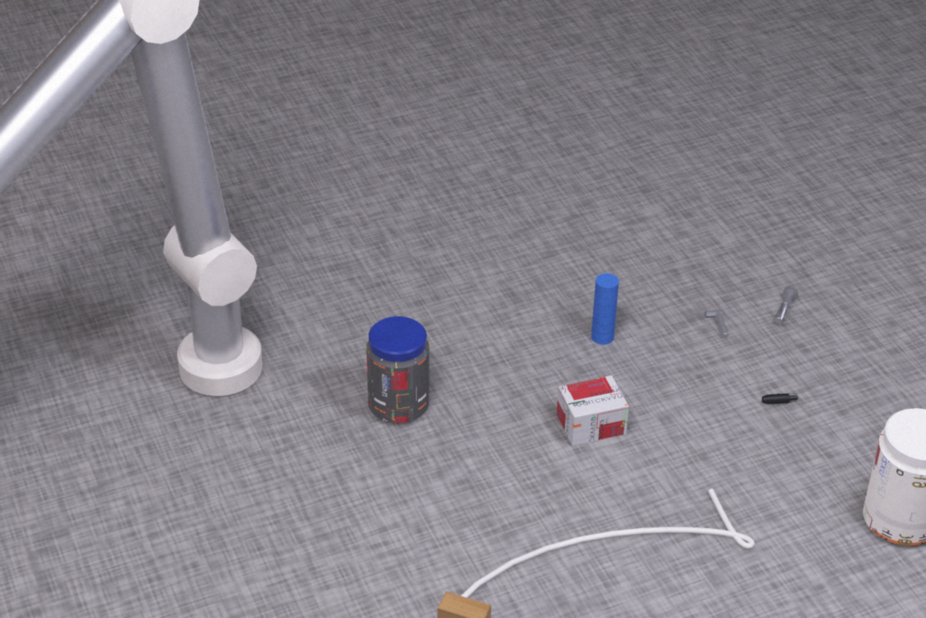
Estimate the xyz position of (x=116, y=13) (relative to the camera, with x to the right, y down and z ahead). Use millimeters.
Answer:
(-338, -288, 1727)

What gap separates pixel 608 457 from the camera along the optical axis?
79.23 inches

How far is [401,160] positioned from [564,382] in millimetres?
496

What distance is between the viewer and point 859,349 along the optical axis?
2.16m

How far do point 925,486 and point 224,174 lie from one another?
3.465 ft

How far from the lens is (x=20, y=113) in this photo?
1.71 metres

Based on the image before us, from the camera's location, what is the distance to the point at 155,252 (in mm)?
2288

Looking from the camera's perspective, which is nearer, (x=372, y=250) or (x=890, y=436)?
(x=890, y=436)

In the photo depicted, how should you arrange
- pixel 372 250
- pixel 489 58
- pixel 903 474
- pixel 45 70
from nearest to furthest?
pixel 45 70 → pixel 903 474 → pixel 372 250 → pixel 489 58

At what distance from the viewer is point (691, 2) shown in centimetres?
278.8

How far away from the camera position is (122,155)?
96.55 inches

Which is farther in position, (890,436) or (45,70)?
(890,436)

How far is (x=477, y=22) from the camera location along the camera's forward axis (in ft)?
8.97

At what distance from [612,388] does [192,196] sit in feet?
1.72

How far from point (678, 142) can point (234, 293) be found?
2.553ft

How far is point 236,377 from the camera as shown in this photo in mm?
2067

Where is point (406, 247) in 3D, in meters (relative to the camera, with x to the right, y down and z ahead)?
(-0.074, -0.079, 2.302)
